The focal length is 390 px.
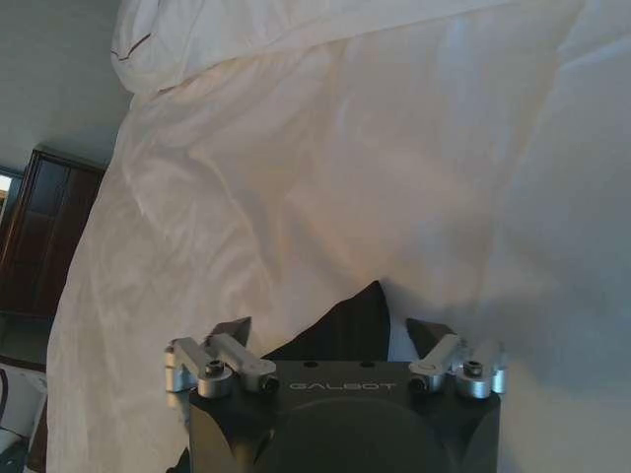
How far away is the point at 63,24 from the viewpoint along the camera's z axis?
2.624 metres

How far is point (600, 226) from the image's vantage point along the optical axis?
151mm

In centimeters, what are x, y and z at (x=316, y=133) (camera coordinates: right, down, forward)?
(0.5, -8.7, 32.0)

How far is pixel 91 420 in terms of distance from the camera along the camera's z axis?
655 mm

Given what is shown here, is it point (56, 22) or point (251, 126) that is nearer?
point (251, 126)

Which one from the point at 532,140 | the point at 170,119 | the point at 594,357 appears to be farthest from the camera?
the point at 170,119

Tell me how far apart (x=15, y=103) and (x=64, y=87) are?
32.5 cm

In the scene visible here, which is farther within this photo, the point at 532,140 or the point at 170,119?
the point at 170,119

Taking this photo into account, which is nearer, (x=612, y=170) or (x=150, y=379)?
(x=612, y=170)

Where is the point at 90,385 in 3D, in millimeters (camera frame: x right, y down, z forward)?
(-406, 272, 708)

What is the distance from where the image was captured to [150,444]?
46.3 centimetres

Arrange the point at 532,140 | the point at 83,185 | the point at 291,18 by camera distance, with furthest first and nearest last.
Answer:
the point at 83,185
the point at 291,18
the point at 532,140

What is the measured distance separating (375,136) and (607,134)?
0.131 meters

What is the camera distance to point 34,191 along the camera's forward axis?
2.417 m

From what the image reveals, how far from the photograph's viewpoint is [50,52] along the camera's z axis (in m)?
2.630

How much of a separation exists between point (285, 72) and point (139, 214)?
1.482 ft

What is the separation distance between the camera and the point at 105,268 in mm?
861

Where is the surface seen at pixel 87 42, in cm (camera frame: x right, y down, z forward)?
(-157.9, -138.3, 271.6)

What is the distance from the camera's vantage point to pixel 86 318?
0.903 m

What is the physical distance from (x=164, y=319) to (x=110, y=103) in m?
2.938

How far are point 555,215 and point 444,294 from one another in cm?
6.3

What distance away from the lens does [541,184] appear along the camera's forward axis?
0.563 ft

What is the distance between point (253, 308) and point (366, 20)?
0.254 meters
